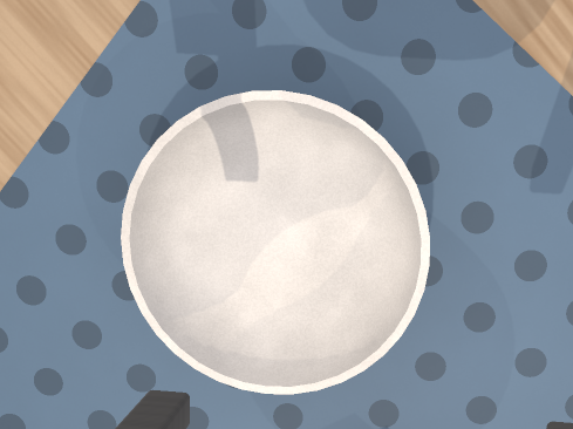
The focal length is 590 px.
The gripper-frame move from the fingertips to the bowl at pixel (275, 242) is thirty-seven millimetres left, twenty-seven millimetres up and eighty-seven millimetres forward.
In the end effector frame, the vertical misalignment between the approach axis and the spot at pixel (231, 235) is twenty-nine millimetres up.
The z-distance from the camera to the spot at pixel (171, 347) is two hundred eleven millimetres.
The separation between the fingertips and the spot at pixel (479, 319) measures one hundred one millimetres.
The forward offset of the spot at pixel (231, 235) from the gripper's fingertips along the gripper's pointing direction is eighty-seven millimetres.
